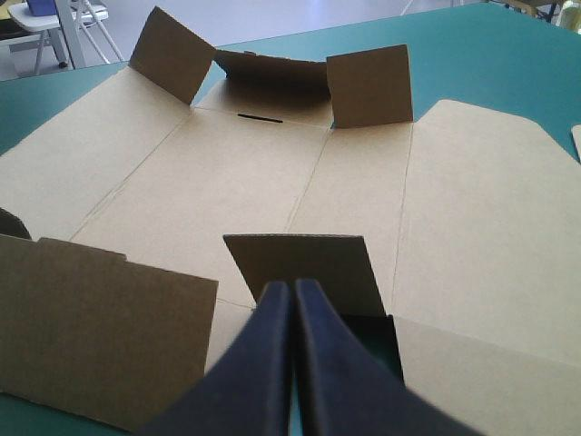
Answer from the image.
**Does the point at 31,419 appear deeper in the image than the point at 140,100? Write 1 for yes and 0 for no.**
0

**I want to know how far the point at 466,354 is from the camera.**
309 mm

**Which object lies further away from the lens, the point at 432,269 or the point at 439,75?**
the point at 439,75

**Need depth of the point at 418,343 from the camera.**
316 mm

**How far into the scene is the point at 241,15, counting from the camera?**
3197 mm

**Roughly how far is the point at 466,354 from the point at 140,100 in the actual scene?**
440 mm

